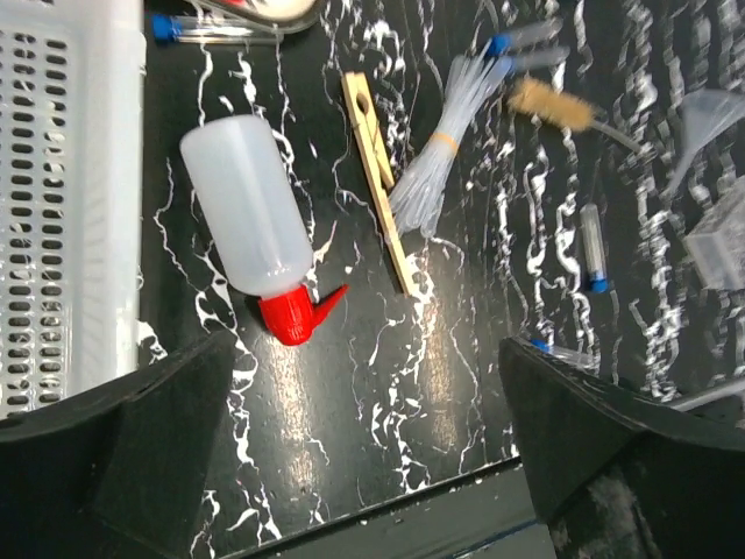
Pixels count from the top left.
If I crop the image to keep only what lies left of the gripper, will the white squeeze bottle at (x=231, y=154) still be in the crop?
Yes
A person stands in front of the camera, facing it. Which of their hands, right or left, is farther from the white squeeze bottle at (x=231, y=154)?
Left
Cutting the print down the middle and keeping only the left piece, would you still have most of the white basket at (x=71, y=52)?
Yes
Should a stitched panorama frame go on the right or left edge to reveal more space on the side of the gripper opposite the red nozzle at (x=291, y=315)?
Right
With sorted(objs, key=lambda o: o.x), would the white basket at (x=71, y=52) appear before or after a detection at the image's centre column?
Before
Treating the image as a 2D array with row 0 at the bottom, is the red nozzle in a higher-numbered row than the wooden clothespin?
No
